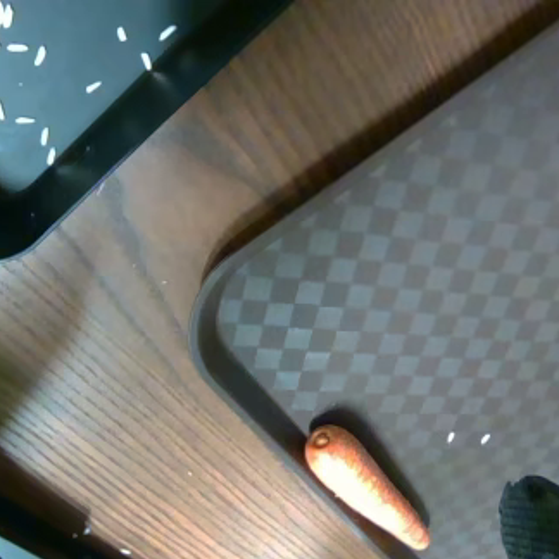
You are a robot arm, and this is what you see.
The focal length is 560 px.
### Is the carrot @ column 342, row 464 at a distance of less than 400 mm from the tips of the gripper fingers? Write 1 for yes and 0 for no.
1

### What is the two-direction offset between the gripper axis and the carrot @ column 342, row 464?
56 mm right, 124 mm down

